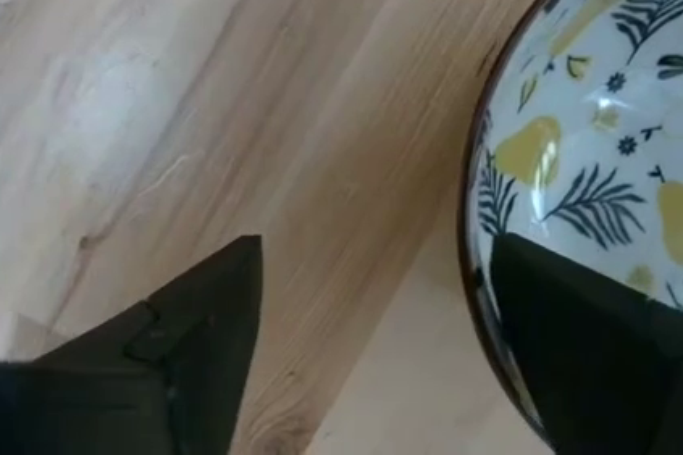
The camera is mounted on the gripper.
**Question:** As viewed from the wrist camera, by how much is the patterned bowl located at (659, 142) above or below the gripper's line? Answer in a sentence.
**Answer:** I'd say 0.012 m up.

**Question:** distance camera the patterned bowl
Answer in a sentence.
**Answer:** It's 0.147 m away.

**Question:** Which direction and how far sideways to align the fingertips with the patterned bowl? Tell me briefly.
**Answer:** Roughly 0.082 m to the right for the patterned bowl.

